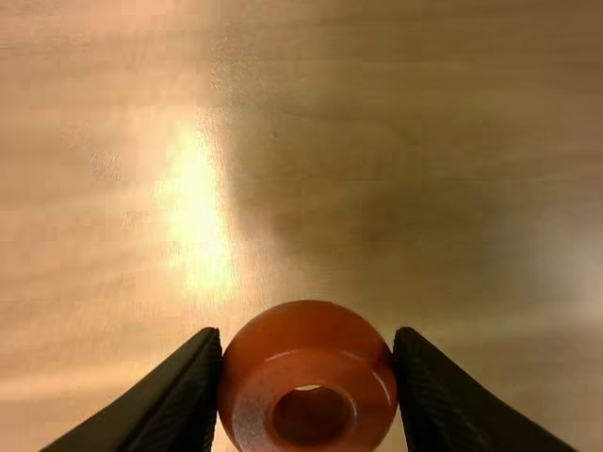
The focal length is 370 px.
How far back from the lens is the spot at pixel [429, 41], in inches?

Somewhere near 5 inches.

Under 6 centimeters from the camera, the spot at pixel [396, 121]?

no

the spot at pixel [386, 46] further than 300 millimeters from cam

no

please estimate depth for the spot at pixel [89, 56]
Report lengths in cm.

It's about 11 centimeters away.

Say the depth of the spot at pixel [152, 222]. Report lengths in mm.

It's 133 millimeters away.

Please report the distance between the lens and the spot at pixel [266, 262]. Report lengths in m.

I'd say 0.14 meters.

